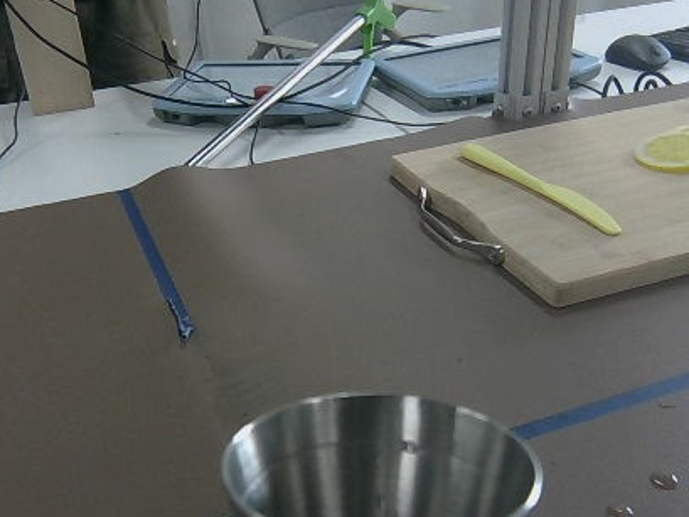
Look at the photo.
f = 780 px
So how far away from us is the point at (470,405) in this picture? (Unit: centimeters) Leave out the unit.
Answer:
40.3
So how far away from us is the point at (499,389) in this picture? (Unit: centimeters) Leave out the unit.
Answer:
41.3
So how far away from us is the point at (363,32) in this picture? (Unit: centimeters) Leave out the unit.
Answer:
126.9
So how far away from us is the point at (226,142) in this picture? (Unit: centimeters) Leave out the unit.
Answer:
94.6
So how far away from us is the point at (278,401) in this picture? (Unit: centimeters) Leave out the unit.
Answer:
41.0
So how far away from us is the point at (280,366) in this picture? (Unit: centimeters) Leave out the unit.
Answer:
43.7
